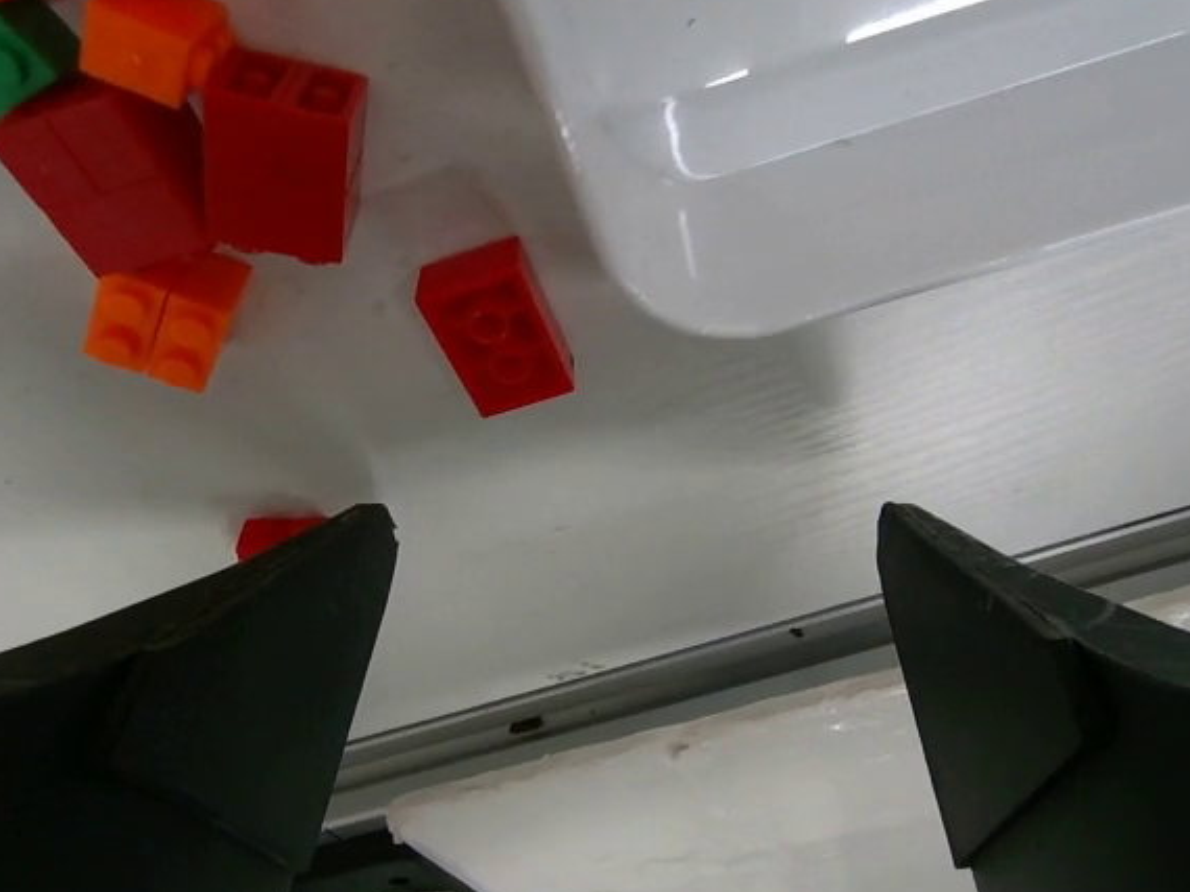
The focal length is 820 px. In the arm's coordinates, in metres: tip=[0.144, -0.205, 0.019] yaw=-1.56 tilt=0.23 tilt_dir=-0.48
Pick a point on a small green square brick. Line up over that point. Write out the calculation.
Small green square brick: pixel (32, 44)
Spot straight below the gripper: (624, 478)
Offset right in the picture ≈ -0.065 m
Offset up in the picture ≈ 0.084 m
Picture right, in the arm's axes = (cos(yaw), sin(yaw)) = (cos(-1.56), sin(-1.56)) = (0.011, -1.000)
Picture up, in the arm's axes = (-sin(yaw), cos(yaw)) = (1.000, 0.011)
Move = offset right × picture right + offset up × picture up = -0.065 × (0.011, -1.000) + 0.084 × (1.000, 0.011) = (0.083, 0.066) m
Target = tip + move = (0.144, -0.205) + (0.083, 0.066) = (0.227, -0.139) m
Distance to move = √(0.083² + 0.066²) = 0.106 m
Lined up before moving (within 0.02 m)? 0.106 ≥ 0.02, so no
